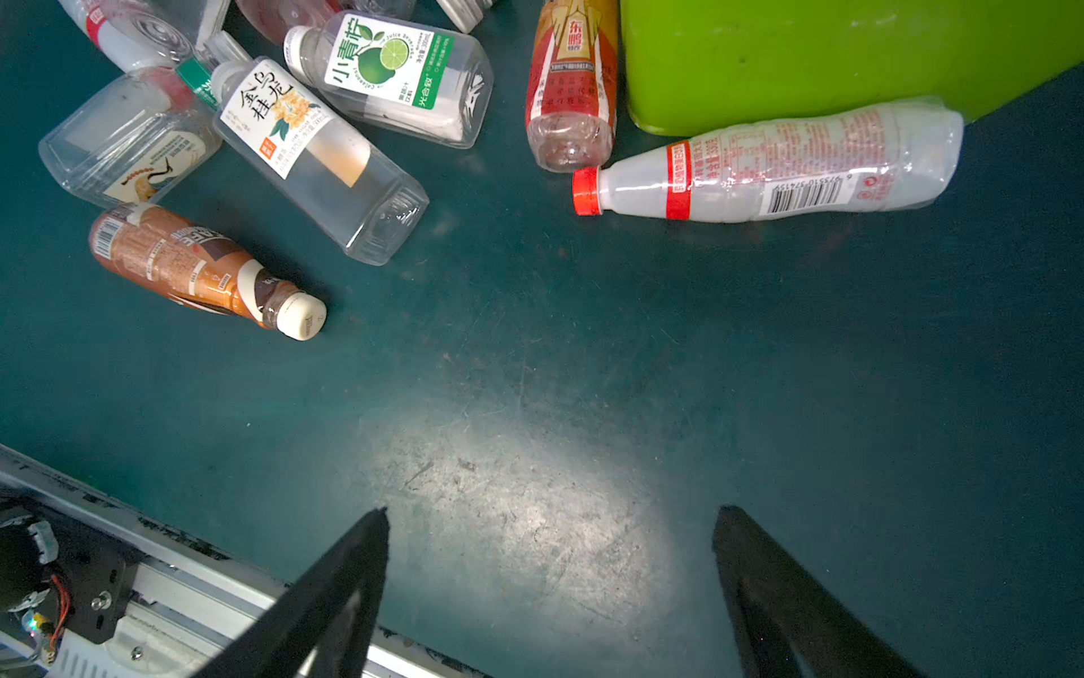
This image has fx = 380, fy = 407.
Q1. Turn the picture a full 360 degrees. Is the red cap at x=585, y=179 now to the right or left of the plastic bottle at x=871, y=159?
A. right
B. left
A1. B

Q2. In a Ken Burns effect going from the osmanthus-label bottle at x=314, y=156 to the plastic bottle at x=871, y=159, does the view drift right or left?
A. right
B. left
A2. A

Q3. When the osmanthus-label bottle at x=314, y=156 and the red cap at x=585, y=179 are slid together sideways, which edge of the red cap at x=585, y=179 makes contact, right or left?
A. right
B. left
A3. B

